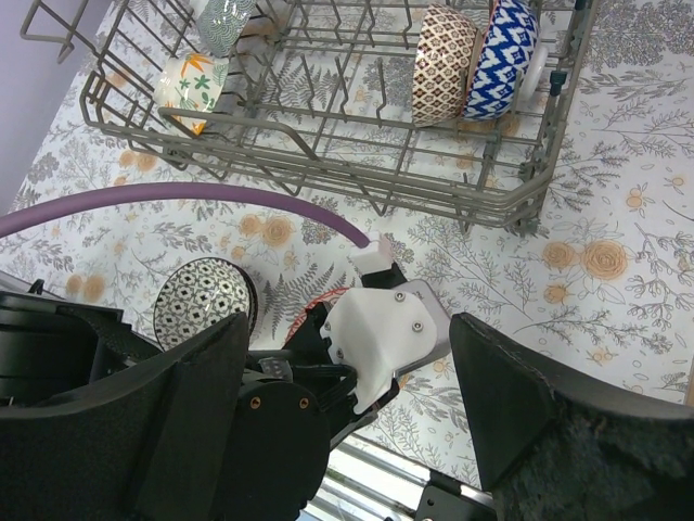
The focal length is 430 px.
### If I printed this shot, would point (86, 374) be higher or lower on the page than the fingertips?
lower

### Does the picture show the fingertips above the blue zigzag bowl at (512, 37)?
no

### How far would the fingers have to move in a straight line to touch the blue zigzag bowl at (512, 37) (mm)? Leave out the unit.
313

